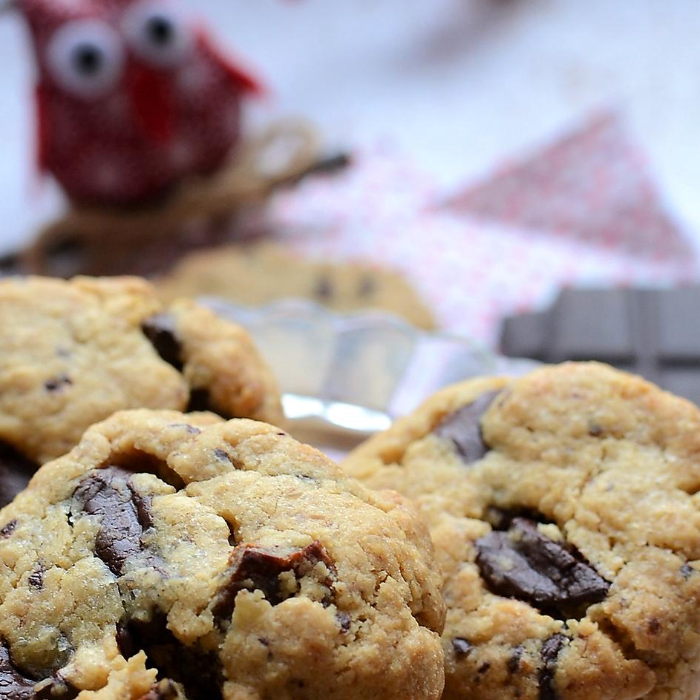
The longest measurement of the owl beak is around 2.2 cm.
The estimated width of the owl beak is 1.1 cm.
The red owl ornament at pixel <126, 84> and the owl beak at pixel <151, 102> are 0.8 cm apart.
